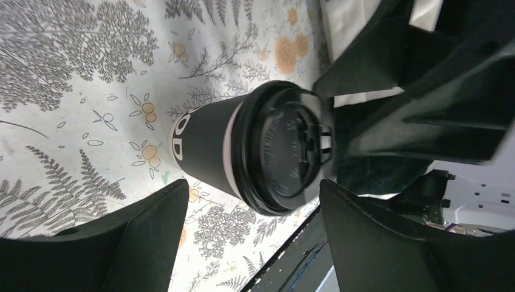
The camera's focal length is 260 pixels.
Give the lateral move that would center the gripper on the cup. (in cm) Tell me briefly.
Answer:
Should be 0.2 cm left.
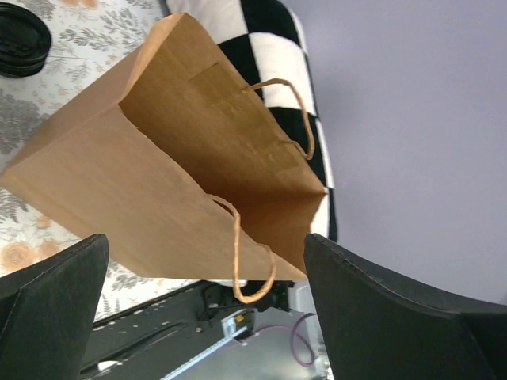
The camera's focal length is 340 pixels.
Give the lateral move that would center the gripper on the brown paper bag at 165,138. (in cm) Tell me briefly.
Answer:
Should be 5.8 cm left.
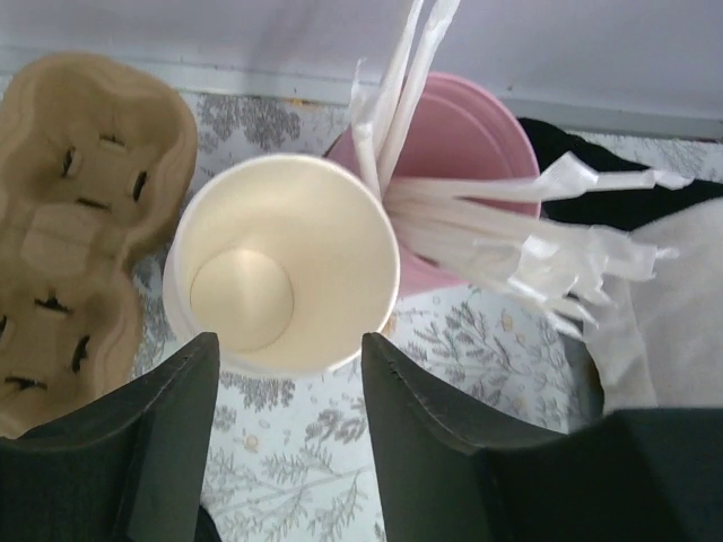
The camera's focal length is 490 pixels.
Give the lateral move that would center the gripper on the cup at 281,265. (in cm) Tell me briefly.
Answer:
Should be 0.8 cm left.
